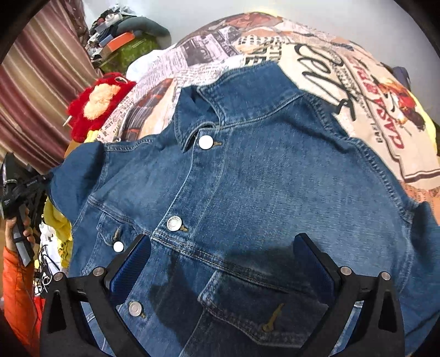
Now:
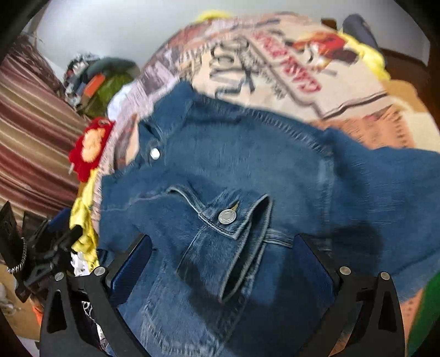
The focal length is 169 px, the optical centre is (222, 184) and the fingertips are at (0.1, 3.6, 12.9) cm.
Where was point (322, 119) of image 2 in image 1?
[404, 180]
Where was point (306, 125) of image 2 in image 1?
[399, 184]
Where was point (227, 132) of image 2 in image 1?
[331, 159]
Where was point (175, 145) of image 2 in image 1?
[248, 144]
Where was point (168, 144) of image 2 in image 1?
[235, 137]
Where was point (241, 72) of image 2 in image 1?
[342, 90]
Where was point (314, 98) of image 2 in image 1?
[400, 155]
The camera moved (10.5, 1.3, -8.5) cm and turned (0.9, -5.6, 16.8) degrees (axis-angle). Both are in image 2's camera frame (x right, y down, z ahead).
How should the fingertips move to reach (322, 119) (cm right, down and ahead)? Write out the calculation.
In image 1: (404, 180)
Lens distortion: too large to triangulate
Depth by eye ≈ 18.0 cm
Right of the camera ≈ 13.1 cm
Down from the camera ≈ -8.5 cm
From the fingertips = (right, down, depth) - fingertips = (13.1, -8.5, 18.0) - (0.1, 3.6, 12.9) = (13.0, -12.1, 5.1) cm
Is that point where the fingertips would close? no
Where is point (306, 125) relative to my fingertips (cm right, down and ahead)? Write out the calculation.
In image 1: (399, 184)
Lens distortion: too large to triangulate
Depth by eye ≈ 17.8 cm
Right of the camera ≈ 10.3 cm
Down from the camera ≈ -7.2 cm
From the fingertips = (right, down, depth) - fingertips = (10.3, -7.2, 17.8) - (0.1, 3.6, 12.9) = (10.2, -10.8, 4.9) cm
Is that point where the fingertips would close? no
